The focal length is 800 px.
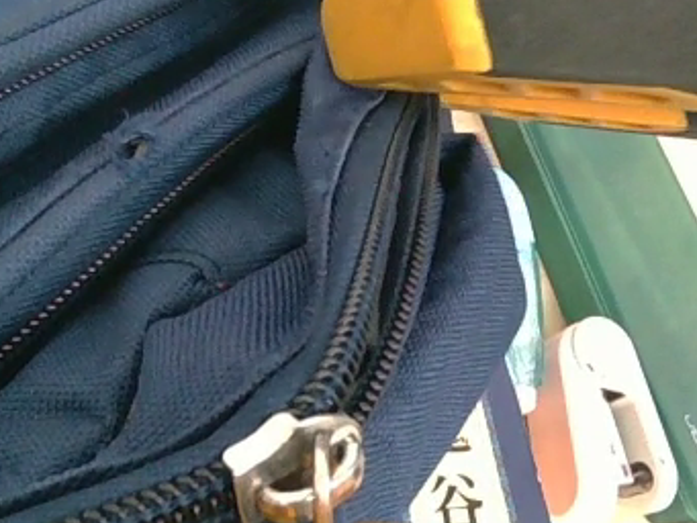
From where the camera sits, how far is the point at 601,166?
1.066 ft

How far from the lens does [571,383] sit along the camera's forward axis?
10.48 inches

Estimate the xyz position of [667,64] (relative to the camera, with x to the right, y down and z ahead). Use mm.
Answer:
(39, -24, 98)

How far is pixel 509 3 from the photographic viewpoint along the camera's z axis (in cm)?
10.6

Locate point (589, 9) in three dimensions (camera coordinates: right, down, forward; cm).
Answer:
(3.0, -3.2, 10.2)

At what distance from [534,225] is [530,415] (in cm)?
8.0

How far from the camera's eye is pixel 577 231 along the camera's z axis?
30.5 cm

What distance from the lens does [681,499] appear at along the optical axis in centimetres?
27.4

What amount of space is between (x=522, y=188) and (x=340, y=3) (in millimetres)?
199

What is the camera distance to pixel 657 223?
324 millimetres

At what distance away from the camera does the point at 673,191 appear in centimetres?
33.9

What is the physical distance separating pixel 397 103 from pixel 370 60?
11 millimetres

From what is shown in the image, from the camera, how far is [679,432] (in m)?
0.277

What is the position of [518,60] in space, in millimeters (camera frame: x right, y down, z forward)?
(22, -27, 107)

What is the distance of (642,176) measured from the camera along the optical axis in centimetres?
33.4

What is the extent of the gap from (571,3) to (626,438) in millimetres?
204
